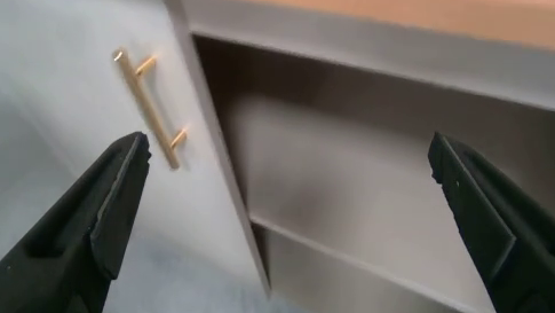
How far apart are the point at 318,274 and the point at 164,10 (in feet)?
1.890

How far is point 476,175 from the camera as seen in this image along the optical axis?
0.325ft

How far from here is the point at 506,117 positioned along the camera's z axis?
554mm

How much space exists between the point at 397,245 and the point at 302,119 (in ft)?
0.792

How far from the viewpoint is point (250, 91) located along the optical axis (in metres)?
0.651

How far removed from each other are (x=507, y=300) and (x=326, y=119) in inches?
20.57

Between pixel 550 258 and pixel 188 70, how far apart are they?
263mm

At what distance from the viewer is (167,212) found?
0.611m

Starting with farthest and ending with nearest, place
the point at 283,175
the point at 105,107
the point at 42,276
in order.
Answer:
1. the point at 283,175
2. the point at 105,107
3. the point at 42,276

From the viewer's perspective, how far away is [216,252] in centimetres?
66.2

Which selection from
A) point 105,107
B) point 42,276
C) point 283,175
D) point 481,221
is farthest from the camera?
point 283,175

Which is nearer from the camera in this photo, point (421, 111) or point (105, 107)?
point (105, 107)

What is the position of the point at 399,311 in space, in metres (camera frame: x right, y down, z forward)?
(0.208, 0.263, 0.649)

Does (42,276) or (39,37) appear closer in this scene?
(42,276)

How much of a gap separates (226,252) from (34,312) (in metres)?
0.588

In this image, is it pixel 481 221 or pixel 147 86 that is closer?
pixel 481 221

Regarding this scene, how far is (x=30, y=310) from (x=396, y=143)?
540 millimetres

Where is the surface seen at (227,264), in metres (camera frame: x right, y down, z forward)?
(-0.092, 0.196, 0.685)

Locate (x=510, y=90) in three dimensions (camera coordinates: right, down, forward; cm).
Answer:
(11.7, -3.3, 19.2)

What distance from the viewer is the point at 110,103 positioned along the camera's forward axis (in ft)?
1.289

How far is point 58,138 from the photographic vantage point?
22.98 inches

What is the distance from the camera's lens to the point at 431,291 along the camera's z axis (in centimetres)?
43.1

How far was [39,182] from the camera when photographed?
662mm
